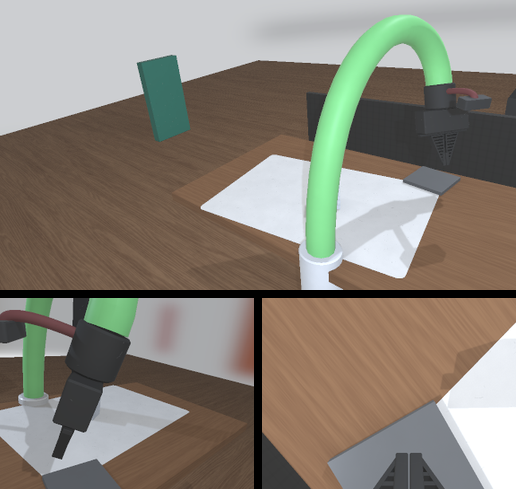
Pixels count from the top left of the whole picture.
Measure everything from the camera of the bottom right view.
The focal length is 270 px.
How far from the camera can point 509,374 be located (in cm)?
23.0

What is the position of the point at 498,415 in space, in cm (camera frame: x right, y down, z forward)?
(9.8, 2.0, 23.5)

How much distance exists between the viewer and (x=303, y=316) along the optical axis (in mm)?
235

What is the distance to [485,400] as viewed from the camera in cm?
23.4

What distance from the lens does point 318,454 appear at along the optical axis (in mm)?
247

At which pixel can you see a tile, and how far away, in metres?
(408, 438), 0.231 metres

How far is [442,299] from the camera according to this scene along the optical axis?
8.94 inches

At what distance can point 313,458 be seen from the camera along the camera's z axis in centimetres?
24.7

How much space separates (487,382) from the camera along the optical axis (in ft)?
0.762

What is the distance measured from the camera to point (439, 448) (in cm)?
23.1
